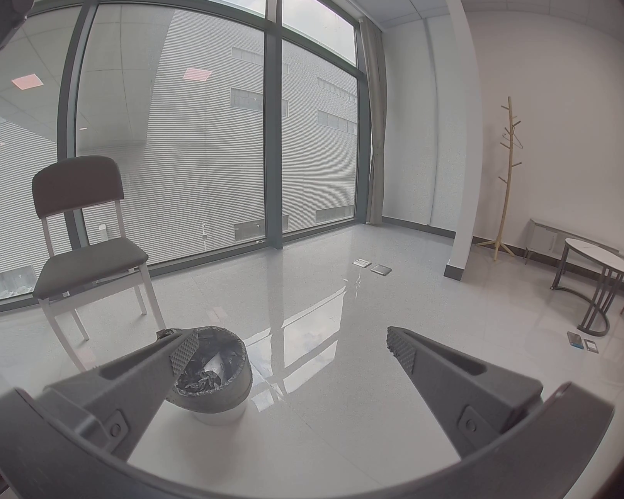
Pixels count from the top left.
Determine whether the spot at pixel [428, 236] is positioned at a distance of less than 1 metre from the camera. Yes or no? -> no
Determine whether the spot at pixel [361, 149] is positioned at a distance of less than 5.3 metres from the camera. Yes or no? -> yes
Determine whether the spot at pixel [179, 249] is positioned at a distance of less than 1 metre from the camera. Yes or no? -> no
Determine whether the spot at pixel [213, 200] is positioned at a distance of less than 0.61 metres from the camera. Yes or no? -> no
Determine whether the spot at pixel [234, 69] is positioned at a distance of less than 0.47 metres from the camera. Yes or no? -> no
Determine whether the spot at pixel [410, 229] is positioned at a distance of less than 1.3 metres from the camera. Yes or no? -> no
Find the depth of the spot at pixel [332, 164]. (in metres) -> 2.19 metres
